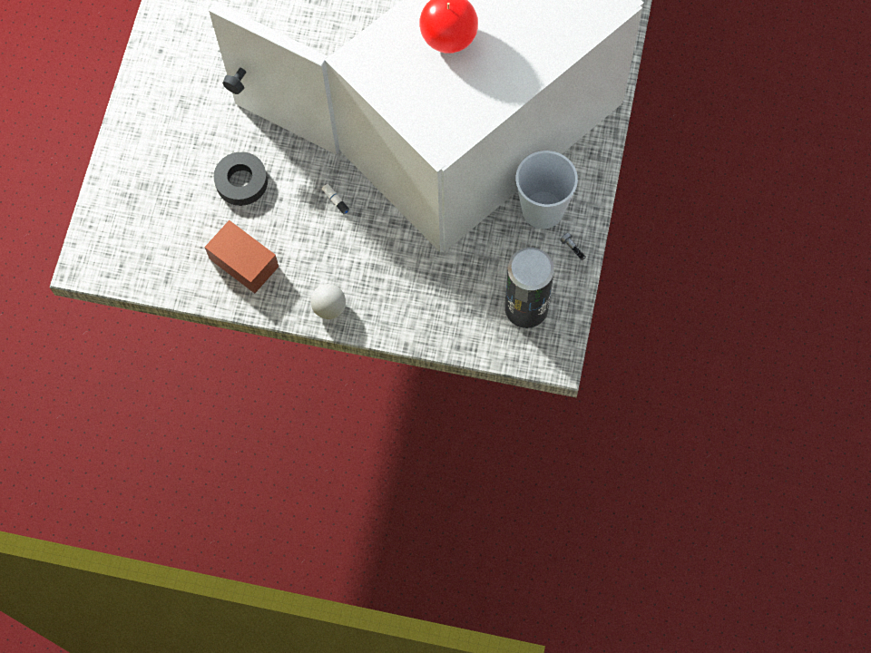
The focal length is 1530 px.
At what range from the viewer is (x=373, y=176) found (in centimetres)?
190.7

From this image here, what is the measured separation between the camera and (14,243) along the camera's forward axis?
2.646m

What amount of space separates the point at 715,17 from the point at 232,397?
1.112 metres

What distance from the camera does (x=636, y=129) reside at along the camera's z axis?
2703 millimetres

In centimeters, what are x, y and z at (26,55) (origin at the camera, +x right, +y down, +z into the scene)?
(-74.2, -49.2, 277.4)

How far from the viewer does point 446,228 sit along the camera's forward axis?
1838mm

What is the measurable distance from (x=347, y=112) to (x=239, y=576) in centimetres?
93.2

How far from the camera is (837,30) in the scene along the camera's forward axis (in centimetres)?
276.6

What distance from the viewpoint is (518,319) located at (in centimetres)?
183.7

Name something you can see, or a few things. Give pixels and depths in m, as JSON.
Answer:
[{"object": "bolt", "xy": [572, 245], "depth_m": 1.888}]

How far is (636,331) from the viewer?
257.2 centimetres

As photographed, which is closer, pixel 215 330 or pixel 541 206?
pixel 541 206

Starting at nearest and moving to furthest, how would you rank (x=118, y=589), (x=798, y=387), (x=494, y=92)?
(x=118, y=589) → (x=494, y=92) → (x=798, y=387)

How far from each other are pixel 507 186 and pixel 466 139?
0.645 feet

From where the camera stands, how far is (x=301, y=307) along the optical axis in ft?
6.158

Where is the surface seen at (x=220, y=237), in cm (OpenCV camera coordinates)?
(-26.3, -10.9, 186.9)

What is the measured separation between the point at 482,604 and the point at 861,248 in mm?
894

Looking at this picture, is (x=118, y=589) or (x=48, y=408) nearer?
(x=118, y=589)
